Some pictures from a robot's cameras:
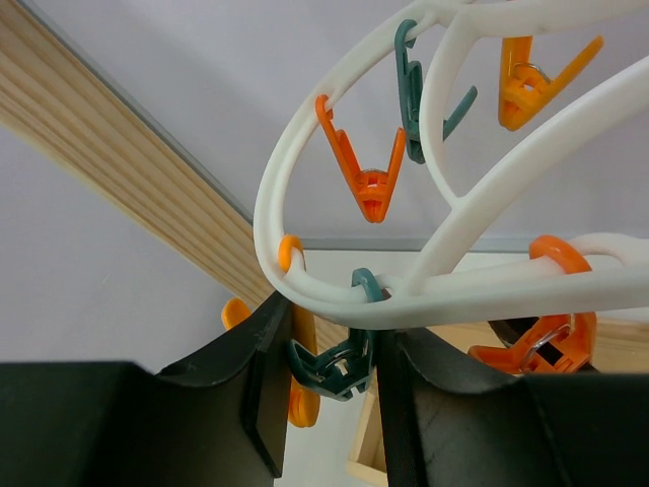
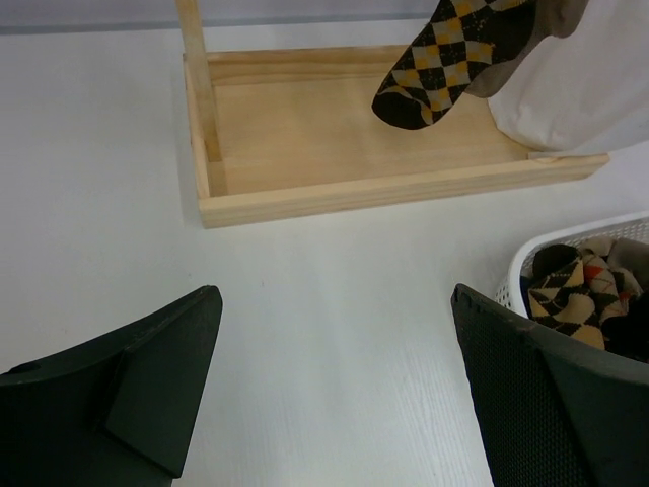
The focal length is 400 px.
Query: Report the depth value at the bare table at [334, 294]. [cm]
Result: 47.7 cm.
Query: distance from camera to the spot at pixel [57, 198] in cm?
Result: The camera is 47.4 cm from the spot at pixel [57, 198].
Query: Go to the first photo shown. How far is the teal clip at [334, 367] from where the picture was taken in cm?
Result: Depth: 12.7 cm.
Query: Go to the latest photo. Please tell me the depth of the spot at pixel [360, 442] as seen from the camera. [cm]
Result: I'd estimate 41.8 cm.
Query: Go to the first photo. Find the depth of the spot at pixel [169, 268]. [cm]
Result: Depth: 68.9 cm.
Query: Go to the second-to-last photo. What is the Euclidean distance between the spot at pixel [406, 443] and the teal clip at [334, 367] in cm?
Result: Roughly 4.9 cm.
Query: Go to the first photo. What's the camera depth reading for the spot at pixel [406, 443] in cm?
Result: Maybe 8.0 cm.
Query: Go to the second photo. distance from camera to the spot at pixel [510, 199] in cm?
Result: Depth: 56.9 cm.
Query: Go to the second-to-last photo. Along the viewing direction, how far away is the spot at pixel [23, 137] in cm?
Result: 18.5 cm.
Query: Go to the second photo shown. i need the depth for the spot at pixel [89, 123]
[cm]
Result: 52.0 cm from the camera.
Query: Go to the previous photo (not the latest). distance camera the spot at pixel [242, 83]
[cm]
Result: Depth: 51.3 cm.
